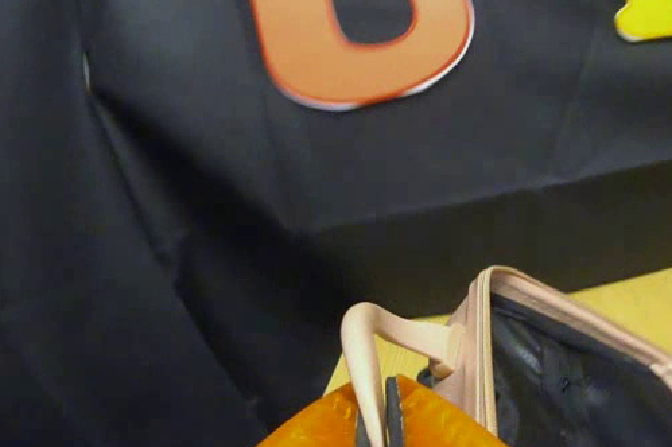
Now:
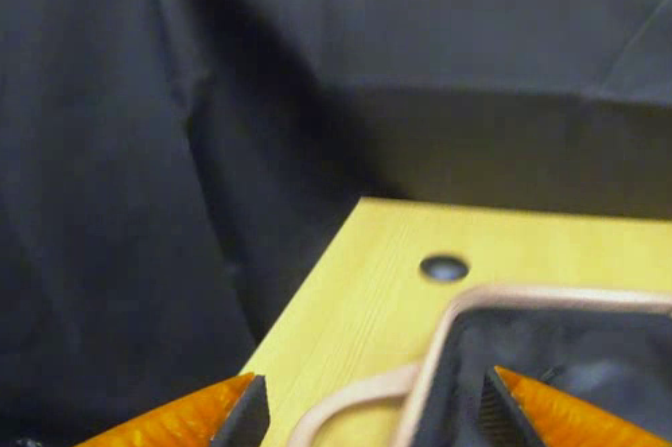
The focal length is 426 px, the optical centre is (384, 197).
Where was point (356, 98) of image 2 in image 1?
[325, 234]
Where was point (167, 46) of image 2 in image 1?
[140, 210]
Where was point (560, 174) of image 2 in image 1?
[532, 260]
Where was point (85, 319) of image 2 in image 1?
out of view
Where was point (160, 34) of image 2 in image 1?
[130, 199]
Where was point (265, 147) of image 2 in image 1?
[255, 290]
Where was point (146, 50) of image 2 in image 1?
[121, 217]
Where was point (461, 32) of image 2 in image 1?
[404, 156]
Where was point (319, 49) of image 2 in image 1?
[280, 194]
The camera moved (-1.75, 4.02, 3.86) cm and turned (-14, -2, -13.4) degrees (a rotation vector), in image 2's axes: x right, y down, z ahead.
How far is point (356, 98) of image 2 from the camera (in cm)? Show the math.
Match in image 1: (325, 234)
Lens distortion: too large to triangulate
Depth by eye ≈ 49.1 cm
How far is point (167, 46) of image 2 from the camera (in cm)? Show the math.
Match in image 1: (140, 210)
Lens distortion: too large to triangulate
Depth by eye ≈ 45.9 cm
